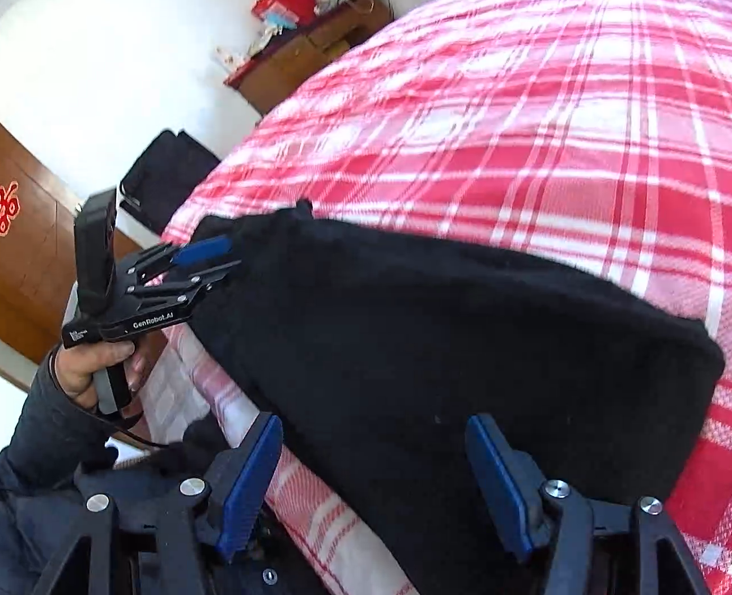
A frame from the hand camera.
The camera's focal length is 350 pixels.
Prompt: Distance from camera to the spot at pixel (x=595, y=149): does it exceed 40 cm? True or false?
Response: False

Prompt: is the spot at pixel (x=518, y=280) further away than 30 cm from cam
True or false?
Response: False

Prompt: Which is nearer in depth, the spot at pixel (x=254, y=284) or the spot at pixel (x=97, y=201)?
Response: The spot at pixel (x=97, y=201), it seems.

Prompt: What's the distance to the spot at pixel (x=272, y=283) from the camera position? Answer in centimeters. Roughly is fine.
Response: It's roughly 28 cm from the lens.

